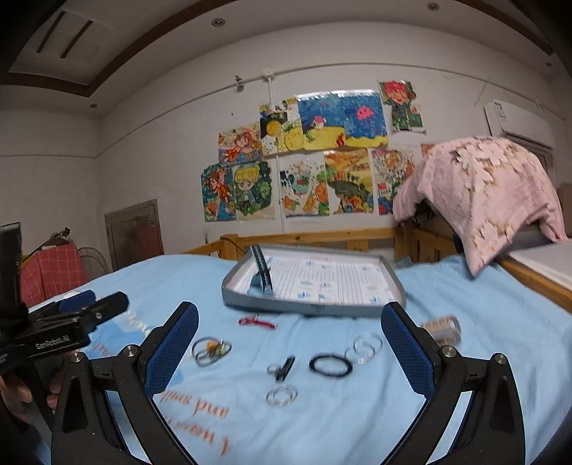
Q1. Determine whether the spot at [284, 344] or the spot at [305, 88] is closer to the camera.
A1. spot at [284, 344]

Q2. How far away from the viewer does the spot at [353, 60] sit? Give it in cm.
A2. 99.7

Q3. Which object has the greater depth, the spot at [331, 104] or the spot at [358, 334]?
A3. spot at [331, 104]

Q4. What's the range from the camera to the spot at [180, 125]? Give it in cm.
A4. 133.9

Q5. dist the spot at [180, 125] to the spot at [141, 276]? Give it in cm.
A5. 138.1

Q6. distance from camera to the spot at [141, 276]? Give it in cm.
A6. 45.2

